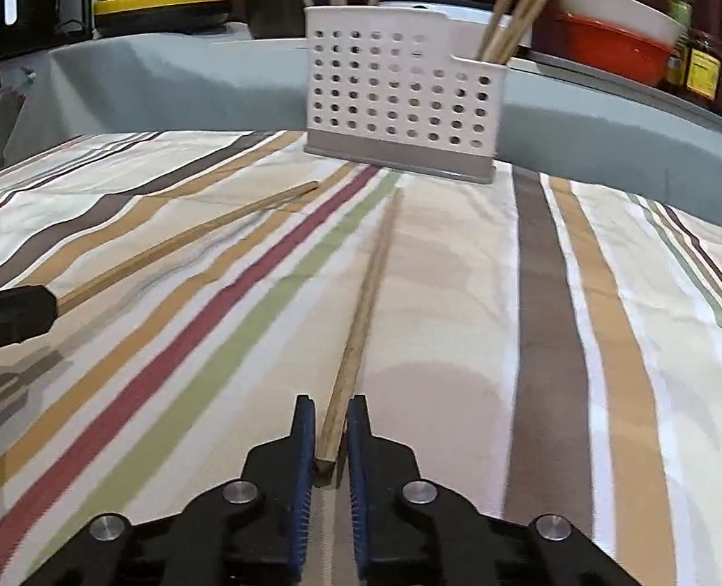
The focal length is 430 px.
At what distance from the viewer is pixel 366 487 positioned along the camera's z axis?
0.084 meters

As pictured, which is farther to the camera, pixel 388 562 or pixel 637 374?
pixel 637 374

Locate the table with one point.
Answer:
(646,342)

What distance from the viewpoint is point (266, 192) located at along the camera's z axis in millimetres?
306

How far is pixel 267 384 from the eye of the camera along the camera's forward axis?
0.146 meters

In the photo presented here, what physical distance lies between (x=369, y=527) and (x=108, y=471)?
8.6 cm

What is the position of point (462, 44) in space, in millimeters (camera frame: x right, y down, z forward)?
(96, -229, 341)

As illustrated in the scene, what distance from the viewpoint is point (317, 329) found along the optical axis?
0.174m

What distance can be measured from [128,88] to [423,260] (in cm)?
66.5

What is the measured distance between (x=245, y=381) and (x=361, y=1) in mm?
745

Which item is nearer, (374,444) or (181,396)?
(374,444)

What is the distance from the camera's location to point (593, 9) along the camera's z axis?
0.455 m

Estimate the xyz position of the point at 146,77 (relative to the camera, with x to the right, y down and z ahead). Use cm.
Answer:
(-34.4, -35.9, 57.9)

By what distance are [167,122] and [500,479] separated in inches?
27.19

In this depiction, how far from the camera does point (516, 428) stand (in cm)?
13.5

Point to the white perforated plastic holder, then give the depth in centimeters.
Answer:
(402, 98), 34.8 centimeters

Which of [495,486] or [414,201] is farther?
[414,201]

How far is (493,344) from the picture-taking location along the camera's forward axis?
17.3 centimetres

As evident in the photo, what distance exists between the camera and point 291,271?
0.690ft
